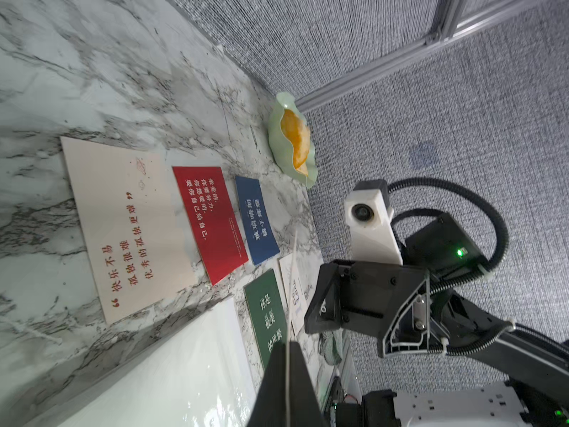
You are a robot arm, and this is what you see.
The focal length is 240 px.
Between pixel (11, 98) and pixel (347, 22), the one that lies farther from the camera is pixel (347, 22).
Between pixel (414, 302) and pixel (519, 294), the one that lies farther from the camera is pixel (519, 294).
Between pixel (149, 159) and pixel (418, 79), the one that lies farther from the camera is pixel (418, 79).
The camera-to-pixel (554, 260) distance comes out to 23.2 in.
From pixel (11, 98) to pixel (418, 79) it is 32.1 in.
